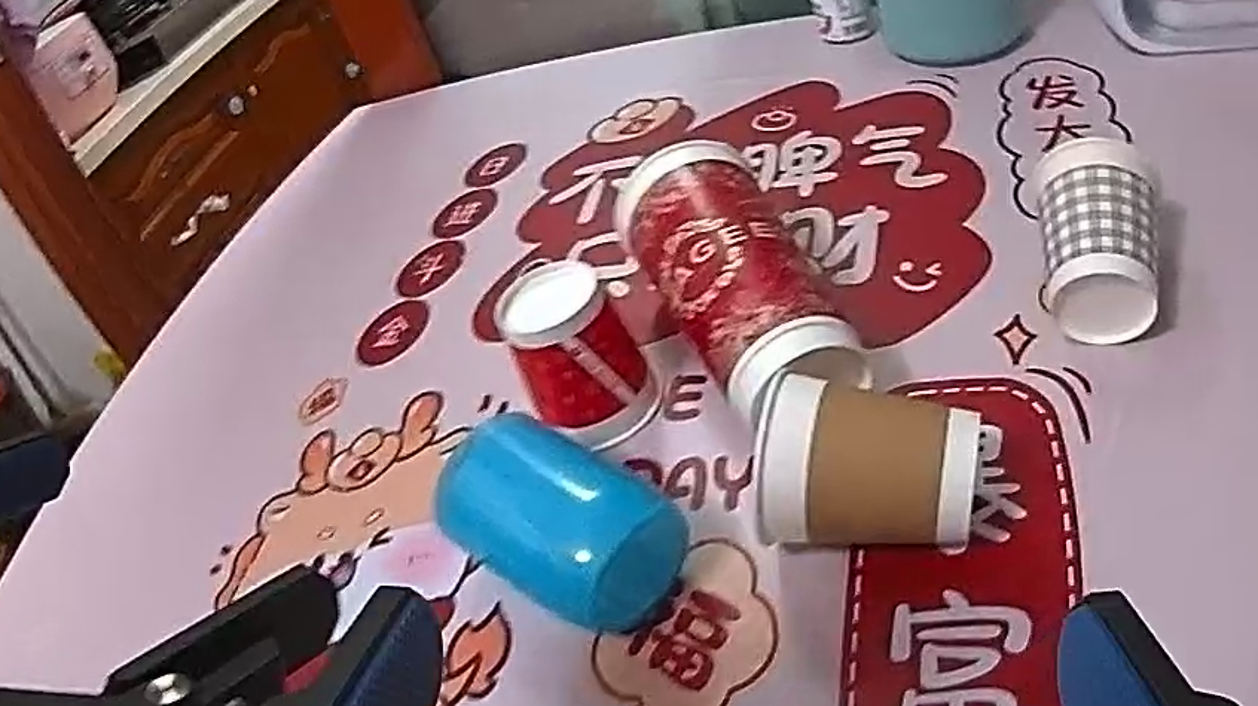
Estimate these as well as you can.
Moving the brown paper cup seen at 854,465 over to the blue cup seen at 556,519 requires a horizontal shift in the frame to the left.
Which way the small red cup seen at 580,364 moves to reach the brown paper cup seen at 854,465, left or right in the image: right.
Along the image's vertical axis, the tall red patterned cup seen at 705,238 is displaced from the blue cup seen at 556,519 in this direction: up.
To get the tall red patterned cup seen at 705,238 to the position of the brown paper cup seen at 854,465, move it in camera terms 6 centimeters to the right, 10 centimeters down and 10 centimeters back.
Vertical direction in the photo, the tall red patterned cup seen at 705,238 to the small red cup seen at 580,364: down.
